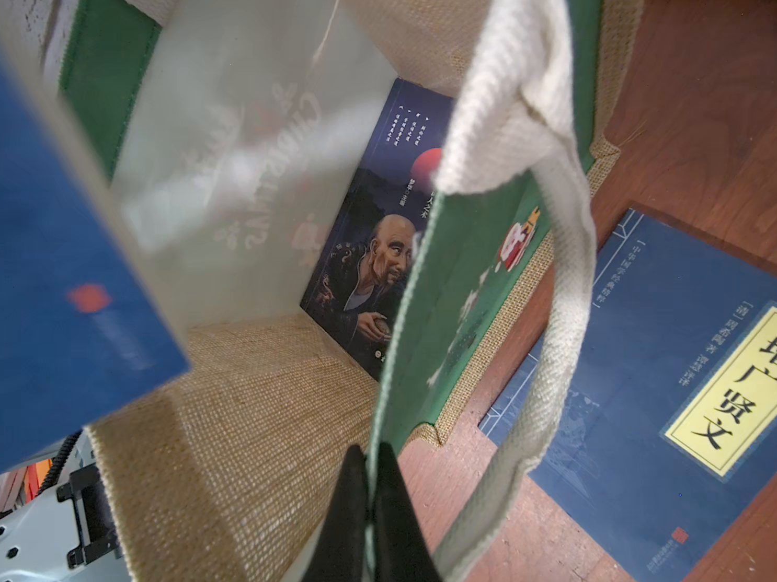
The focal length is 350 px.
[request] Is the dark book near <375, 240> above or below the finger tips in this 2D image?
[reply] above
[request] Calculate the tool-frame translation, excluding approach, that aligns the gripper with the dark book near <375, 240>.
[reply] 5 mm left, then 30 mm down
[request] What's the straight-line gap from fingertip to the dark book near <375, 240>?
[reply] 229 mm
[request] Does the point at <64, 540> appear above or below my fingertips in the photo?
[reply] below
